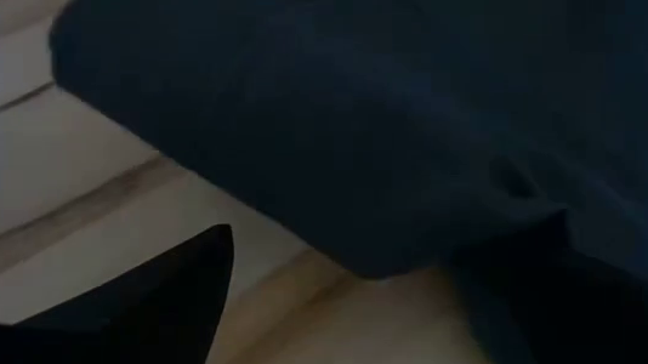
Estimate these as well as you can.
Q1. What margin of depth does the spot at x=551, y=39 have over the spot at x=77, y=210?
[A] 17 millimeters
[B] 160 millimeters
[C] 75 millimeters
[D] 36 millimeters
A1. [D]

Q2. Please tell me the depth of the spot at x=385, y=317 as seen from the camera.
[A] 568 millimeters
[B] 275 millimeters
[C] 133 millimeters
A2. [C]

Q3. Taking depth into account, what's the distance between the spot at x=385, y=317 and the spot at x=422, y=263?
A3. 22 millimeters.

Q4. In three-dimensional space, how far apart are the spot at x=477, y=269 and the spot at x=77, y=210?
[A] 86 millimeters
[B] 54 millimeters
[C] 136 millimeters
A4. [C]

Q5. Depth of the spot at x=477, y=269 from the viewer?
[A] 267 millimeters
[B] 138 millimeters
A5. [B]

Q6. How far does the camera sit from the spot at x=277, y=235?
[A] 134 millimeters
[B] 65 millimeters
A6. [A]

